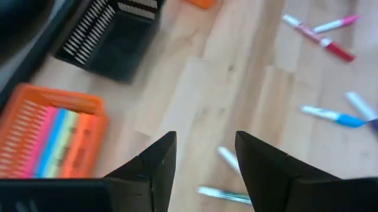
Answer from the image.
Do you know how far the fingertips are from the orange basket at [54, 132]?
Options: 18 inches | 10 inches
10 inches

